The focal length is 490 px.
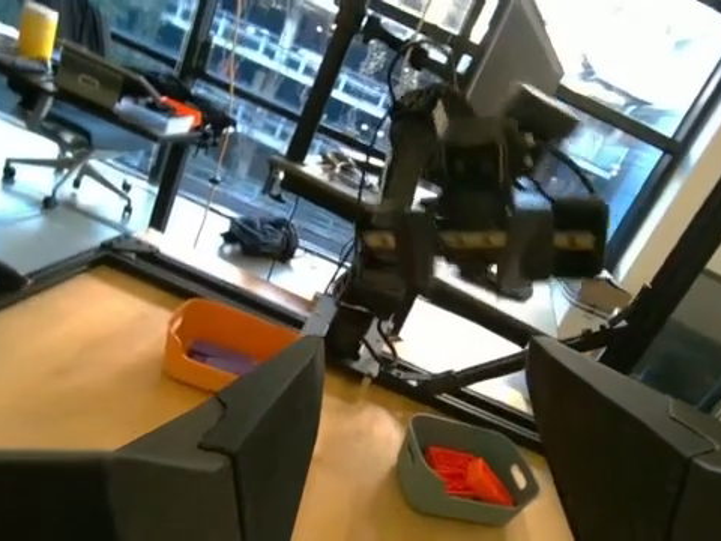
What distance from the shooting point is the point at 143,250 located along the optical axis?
0.767 meters

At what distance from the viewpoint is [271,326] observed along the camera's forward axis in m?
0.628

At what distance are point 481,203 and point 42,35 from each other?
7.641ft

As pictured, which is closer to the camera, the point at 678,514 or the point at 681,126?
the point at 678,514

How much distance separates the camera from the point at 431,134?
2.234ft

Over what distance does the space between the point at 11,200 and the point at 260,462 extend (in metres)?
3.253

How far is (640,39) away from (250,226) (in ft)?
9.206

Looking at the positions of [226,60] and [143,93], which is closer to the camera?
[143,93]

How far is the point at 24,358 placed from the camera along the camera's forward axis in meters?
0.503

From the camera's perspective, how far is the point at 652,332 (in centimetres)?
64.3

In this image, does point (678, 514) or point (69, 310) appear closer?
point (678, 514)

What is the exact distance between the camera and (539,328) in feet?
3.479

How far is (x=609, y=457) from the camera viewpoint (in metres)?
0.071

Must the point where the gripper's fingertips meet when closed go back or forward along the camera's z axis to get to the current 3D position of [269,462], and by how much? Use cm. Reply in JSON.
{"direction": "back", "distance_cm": 3.7}

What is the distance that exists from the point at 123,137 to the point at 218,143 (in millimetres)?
925

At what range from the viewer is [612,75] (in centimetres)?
313.0

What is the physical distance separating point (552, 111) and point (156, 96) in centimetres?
197.2

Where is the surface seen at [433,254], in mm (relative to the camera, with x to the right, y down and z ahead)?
(58, -12, 387)

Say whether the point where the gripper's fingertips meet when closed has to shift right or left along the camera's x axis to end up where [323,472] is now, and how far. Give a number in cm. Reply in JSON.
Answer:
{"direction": "left", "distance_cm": 5.4}

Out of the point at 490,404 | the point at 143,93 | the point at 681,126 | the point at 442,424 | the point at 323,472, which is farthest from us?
the point at 681,126

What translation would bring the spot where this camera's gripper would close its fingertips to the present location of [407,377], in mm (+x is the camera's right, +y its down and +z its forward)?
(57, 142, 618)

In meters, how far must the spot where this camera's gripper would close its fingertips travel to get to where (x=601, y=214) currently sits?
0.295

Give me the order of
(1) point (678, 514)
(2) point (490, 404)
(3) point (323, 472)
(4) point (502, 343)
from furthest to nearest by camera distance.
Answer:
1. (4) point (502, 343)
2. (2) point (490, 404)
3. (3) point (323, 472)
4. (1) point (678, 514)

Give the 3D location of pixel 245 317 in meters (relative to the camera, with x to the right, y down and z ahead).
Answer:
(-0.146, 0.061, 0.628)

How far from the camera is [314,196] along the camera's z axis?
1171 mm

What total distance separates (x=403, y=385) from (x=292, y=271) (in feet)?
8.257

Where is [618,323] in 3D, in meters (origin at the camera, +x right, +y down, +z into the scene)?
(0.356, 0.074, 0.652)
